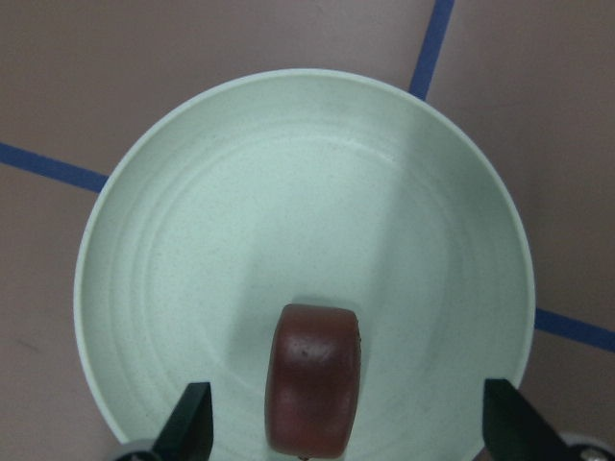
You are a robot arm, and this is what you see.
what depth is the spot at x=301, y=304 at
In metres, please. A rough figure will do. 0.20
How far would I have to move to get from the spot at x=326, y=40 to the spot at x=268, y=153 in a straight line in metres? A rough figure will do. 0.07
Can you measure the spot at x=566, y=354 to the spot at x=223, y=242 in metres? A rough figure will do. 0.17
